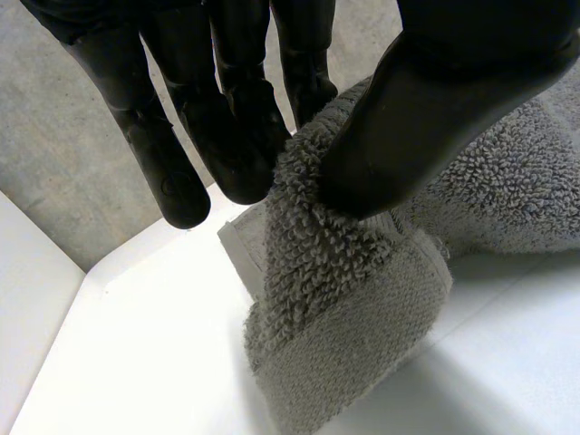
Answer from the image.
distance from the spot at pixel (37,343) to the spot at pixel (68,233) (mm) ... 243
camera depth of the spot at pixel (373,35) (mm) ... 664
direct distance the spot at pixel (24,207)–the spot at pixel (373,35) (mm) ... 678
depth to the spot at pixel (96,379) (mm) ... 301
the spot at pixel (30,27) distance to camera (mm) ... 507
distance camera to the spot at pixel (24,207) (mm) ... 569
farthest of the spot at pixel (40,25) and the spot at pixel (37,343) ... spot at pixel (40,25)
